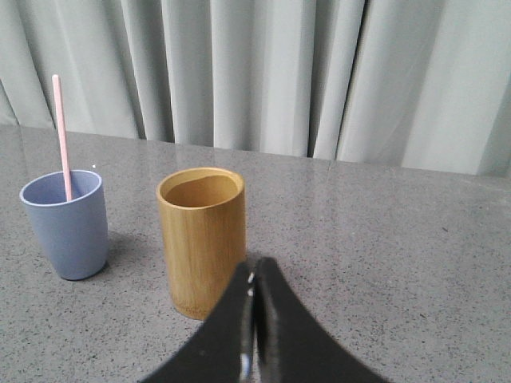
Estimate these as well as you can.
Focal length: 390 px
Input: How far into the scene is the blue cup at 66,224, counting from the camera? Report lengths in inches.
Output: 15.4 inches
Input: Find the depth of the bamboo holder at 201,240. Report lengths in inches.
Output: 13.4 inches
